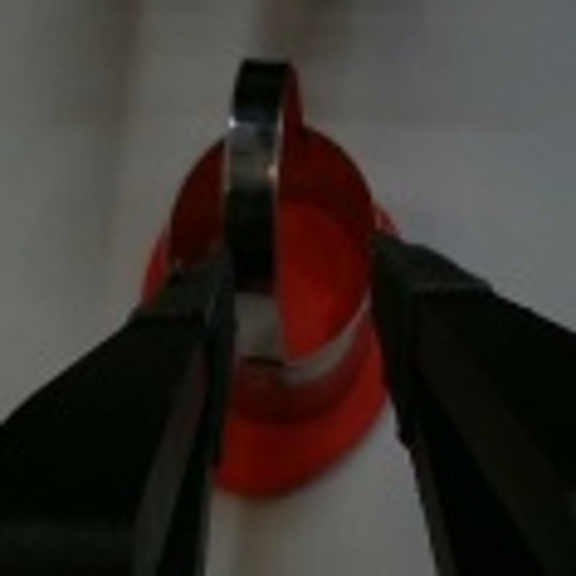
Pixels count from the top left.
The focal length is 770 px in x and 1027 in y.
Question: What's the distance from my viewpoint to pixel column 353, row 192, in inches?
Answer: 8.2 inches

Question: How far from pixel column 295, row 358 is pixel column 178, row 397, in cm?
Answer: 10.1 centimeters

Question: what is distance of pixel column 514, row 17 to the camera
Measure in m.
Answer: 0.267 meters

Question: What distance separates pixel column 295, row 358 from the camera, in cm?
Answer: 19.2 centimeters

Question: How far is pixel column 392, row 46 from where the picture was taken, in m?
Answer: 0.267 meters

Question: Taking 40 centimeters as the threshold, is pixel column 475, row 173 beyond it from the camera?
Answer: Nope

